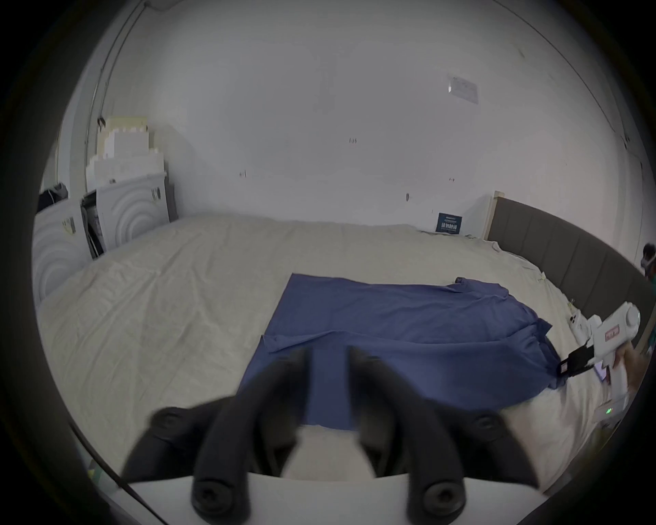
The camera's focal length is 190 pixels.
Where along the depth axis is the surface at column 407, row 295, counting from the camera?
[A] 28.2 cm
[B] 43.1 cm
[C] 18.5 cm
[B]

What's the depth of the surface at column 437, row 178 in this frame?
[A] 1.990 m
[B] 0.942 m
[B]

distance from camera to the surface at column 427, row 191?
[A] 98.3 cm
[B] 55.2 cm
[A]

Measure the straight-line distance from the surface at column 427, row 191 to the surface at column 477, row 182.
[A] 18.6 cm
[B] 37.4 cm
[B]

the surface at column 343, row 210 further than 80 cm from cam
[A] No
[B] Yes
[B]

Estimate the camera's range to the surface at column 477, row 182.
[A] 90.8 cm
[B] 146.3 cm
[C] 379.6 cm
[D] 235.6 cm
[A]

